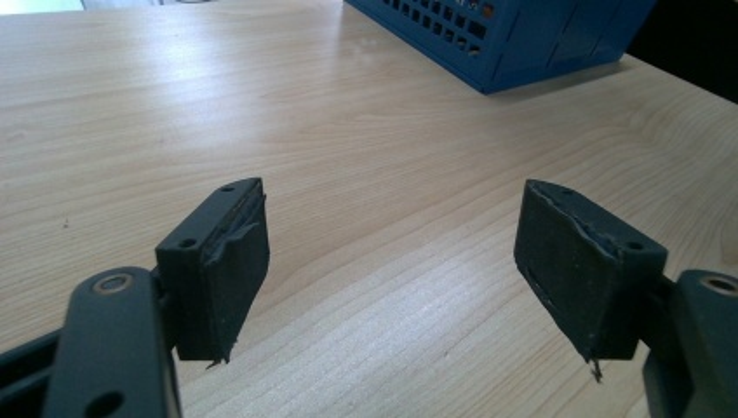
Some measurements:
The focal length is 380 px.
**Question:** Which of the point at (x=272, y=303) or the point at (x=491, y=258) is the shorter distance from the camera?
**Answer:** Pretty sure it's the point at (x=272, y=303).

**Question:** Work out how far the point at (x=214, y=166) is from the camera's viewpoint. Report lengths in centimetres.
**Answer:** About 24 cm.

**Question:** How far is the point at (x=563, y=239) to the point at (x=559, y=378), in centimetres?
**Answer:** My estimate is 12 cm.

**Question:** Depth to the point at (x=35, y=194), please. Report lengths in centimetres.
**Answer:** It's roughly 21 cm from the lens.

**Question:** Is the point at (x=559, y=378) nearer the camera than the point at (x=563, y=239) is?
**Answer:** No

